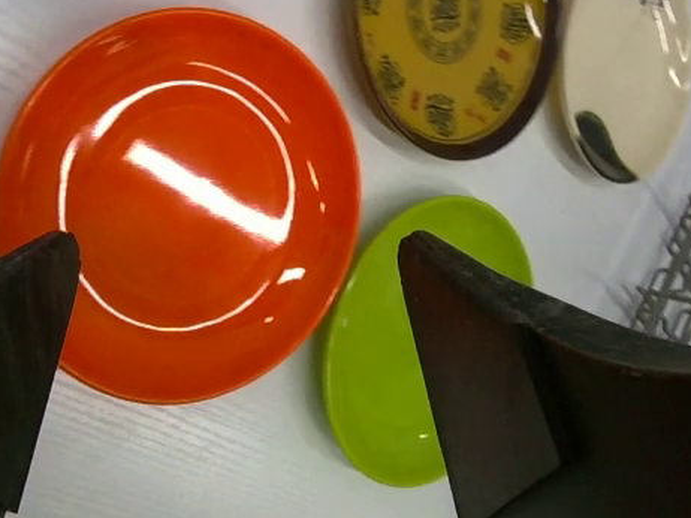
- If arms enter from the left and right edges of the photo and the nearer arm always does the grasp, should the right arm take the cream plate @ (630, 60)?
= yes
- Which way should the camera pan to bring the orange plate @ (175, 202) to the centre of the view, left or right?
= left
